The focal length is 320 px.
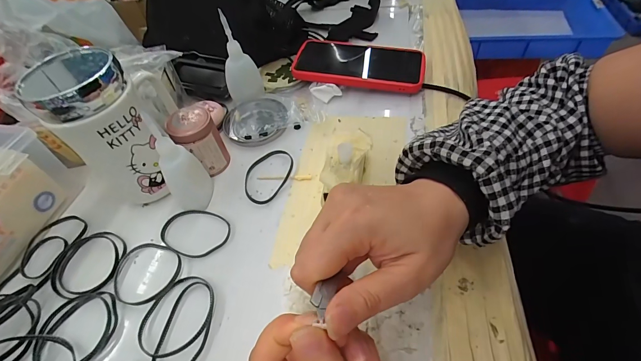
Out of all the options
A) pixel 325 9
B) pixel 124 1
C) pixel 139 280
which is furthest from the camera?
pixel 325 9

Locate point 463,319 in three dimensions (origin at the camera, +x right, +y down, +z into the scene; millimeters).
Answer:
(106, 103, 238)

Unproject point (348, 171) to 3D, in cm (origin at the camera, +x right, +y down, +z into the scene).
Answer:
(2.6, -0.8, 29.6)

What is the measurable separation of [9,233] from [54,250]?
40mm

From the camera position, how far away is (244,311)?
0.262 metres

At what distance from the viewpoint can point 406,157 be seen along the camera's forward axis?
0.257 meters

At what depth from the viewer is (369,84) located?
0.399 meters

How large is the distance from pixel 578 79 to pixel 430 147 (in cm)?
17.2

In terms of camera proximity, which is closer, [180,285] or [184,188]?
[180,285]

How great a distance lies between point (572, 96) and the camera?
0.920ft

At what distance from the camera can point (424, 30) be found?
1.606 ft

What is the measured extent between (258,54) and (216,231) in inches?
11.16

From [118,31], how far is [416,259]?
484 millimetres

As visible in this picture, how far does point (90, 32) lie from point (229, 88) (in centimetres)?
18.3

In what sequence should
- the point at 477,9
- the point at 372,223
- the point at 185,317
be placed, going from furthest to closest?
the point at 477,9 → the point at 185,317 → the point at 372,223

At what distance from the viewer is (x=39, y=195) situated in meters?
0.324

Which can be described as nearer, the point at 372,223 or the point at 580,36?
the point at 372,223

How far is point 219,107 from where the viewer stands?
40.7 cm

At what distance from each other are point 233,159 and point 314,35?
25.3cm

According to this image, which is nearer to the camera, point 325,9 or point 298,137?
point 298,137

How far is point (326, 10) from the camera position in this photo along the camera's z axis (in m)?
0.590

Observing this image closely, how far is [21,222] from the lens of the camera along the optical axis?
1.017ft

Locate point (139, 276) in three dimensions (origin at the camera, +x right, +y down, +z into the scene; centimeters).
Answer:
(-16.3, 8.6, 29.0)
